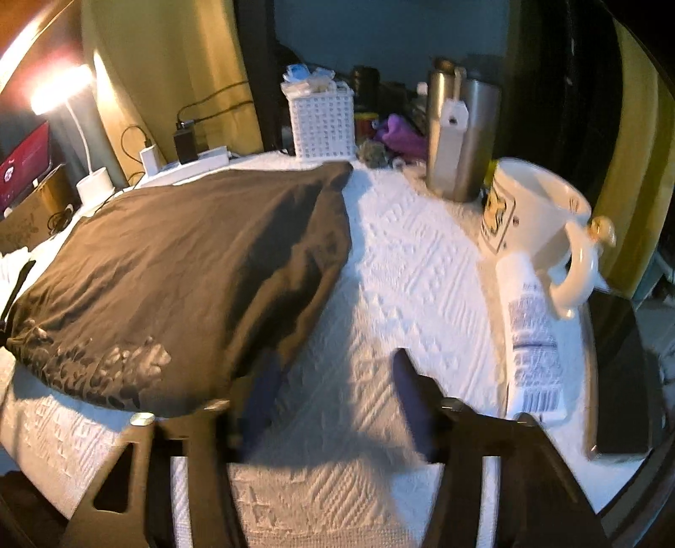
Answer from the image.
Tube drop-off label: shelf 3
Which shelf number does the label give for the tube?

The label gives shelf 3 for the tube.

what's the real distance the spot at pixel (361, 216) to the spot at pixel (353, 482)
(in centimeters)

~23.3 cm

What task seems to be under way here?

The gripper seems to be folding or arranging the dark fabric.

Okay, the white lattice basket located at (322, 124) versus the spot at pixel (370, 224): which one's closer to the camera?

the spot at pixel (370, 224)

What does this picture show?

A two-fingered gripper reaches over a white textured cover with a dark cloth on it, surrounded by a mug, a tube, metal containers, a basket and a lit lamp.

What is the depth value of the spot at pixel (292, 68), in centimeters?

~28.5 cm

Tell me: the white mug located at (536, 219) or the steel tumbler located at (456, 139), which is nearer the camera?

the white mug

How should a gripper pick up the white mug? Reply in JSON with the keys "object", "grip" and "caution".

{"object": "white mug", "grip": "hold the handle or the rim gently but firmly", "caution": "keep it upright and avoid knocking it, as it may break or spill"}

